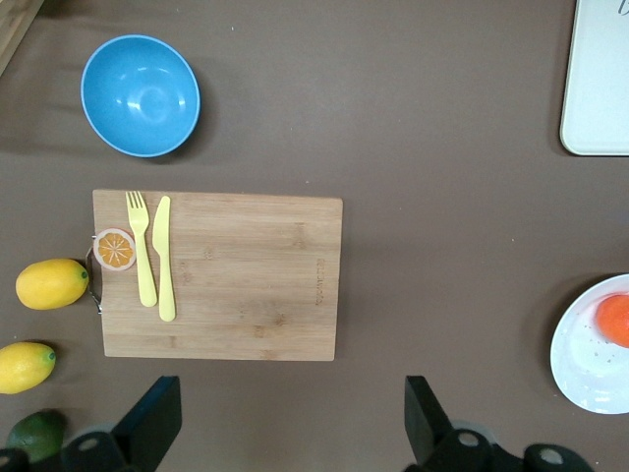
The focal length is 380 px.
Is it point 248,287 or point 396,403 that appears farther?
point 396,403

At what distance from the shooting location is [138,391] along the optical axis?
22.08 inches

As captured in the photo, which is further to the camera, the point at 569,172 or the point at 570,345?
the point at 570,345

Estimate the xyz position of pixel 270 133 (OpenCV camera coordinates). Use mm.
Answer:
(-62, -141, 503)

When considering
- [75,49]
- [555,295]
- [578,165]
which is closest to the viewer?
[75,49]

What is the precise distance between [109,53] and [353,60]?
291mm

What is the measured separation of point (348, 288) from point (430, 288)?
121 millimetres

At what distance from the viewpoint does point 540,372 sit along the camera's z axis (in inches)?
23.29

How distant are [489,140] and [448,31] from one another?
15.1 centimetres

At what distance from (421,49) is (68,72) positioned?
0.450 m

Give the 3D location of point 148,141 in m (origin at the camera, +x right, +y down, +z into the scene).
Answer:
(-0.210, -0.123, 0.471)

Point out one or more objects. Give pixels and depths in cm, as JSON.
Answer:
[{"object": "plate", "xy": [591, 363], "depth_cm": 58.9}]

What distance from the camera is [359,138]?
510mm

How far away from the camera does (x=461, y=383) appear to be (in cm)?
58.7

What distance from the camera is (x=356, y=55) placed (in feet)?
1.606

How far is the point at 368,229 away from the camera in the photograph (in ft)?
1.751

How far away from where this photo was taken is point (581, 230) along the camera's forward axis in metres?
0.551

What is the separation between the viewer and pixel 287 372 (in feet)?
1.860
